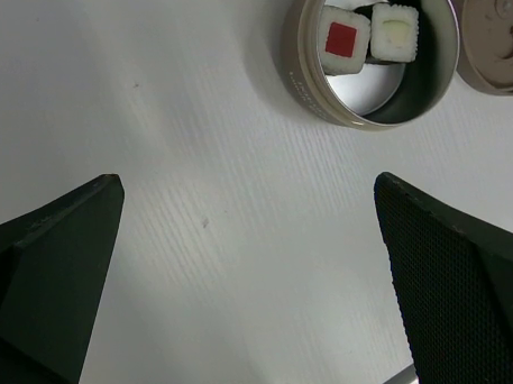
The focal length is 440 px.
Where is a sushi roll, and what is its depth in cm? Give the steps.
Pixel: (344, 32)
Edge pixels: (344, 9), (344, 73)
Apparent span = 73 - 9 = 64 px
Actual span ≈ 4.2 cm
Depth = focal length * actual span / apparent span = 440 * 4.2 / 64 = 28.9 cm
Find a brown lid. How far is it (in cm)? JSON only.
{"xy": [511, 3], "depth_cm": 36.9}
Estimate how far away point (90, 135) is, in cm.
27.6
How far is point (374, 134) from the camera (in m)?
0.340
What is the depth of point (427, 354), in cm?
10.5
